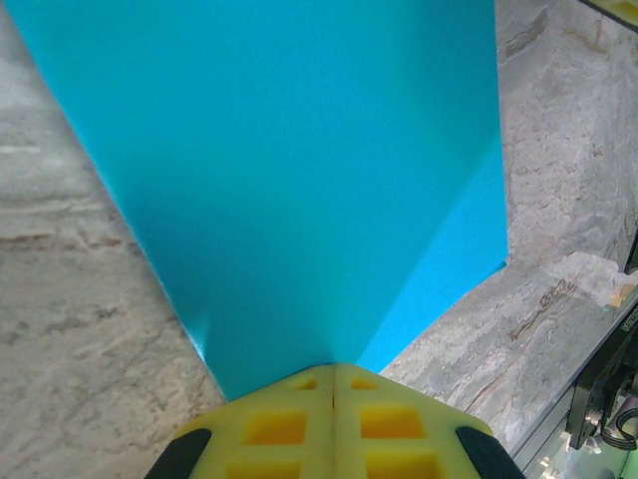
In camera coordinates, pixel (605, 209) has a depth of 20.3 cm.
The distance of pixel (477, 212) from pixel (275, 383) is about 7.6 cm.
The photo places pixel (561, 82) at a depth of 13.1 cm.
The distance from pixel (328, 340) to pixel (561, 146) is 12.0 cm.
Looking at pixel (477, 212) and pixel (275, 383), the one further back is pixel (477, 212).
Out of pixel (328, 340) and pixel (36, 415), closest to the camera is pixel (36, 415).
The distance from pixel (605, 209) to pixel (561, 82) is 10.5 cm.
